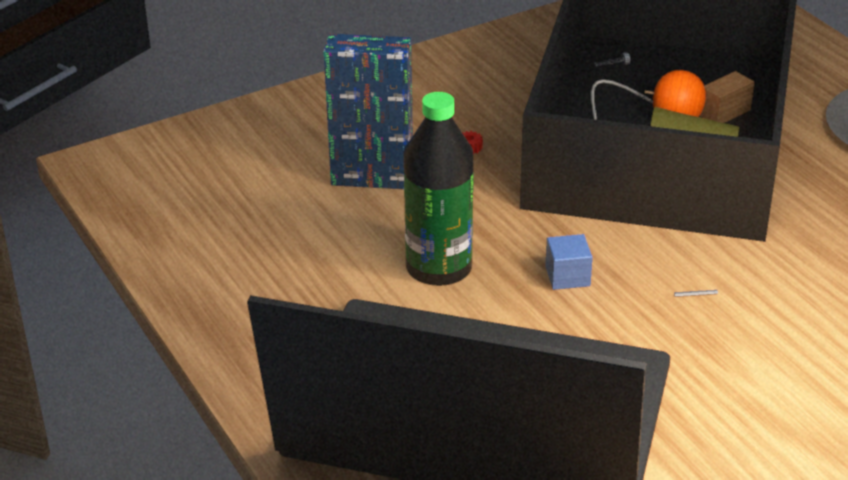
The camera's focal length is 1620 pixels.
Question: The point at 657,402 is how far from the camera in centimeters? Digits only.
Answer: 147

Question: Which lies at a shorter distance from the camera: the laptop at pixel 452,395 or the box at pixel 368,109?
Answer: laptop

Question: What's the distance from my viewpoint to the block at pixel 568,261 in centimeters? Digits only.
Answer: 160

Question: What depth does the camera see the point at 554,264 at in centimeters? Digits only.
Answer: 160

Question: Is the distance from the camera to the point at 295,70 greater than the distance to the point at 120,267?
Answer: yes

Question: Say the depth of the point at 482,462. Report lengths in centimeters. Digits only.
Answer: 136

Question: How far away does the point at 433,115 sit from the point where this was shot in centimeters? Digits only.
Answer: 153

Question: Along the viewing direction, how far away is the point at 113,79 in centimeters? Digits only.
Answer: 332

